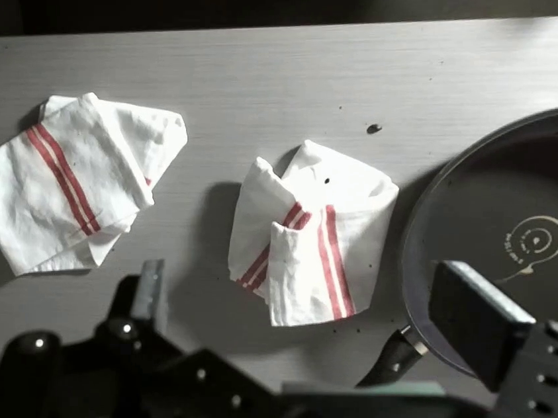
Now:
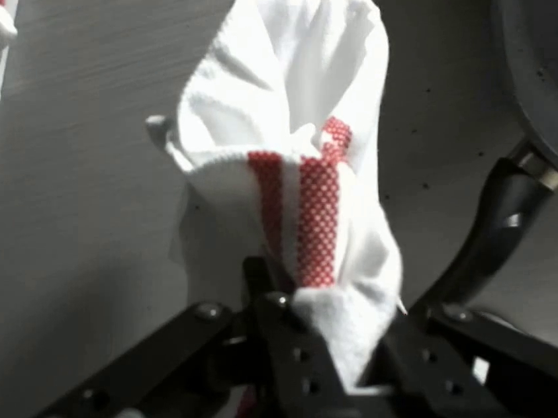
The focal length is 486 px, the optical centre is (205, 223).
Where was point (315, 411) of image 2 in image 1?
on the gripper
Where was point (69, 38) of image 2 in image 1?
[178, 207]
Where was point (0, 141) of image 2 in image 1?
[120, 248]
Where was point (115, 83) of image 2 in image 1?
[197, 235]
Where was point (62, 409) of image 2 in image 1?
on the gripper
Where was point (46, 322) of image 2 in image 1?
hidden
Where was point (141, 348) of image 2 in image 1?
on the gripper
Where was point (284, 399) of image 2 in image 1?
on the gripper
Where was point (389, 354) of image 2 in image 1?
on the gripper
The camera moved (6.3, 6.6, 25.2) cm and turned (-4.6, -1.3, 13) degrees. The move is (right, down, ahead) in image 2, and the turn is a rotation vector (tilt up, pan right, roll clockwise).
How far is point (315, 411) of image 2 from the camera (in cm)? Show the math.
Same point in image 1: it moves with the camera, so can't triangulate
Estimated depth ≈ 8.2 cm
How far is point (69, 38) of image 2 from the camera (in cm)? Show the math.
Same point in image 1: (178, 207)
Lens distortion: small
Without the rotation = (178, 207) rotated by (4.6, 1.3, -13) degrees = (182, 173)
Shift in y = 173 - 38 = 135 px
Pixels from centre = 173 - 223 = -50 px
Depth = (focal length × move down - pixels from centre × move ahead) / shift = (486 × 6.6 - (-50) × 25.2) / 135 = (3207.6 - (-1260)) / 135 = 4467.6 / 135 = 33.1 cm
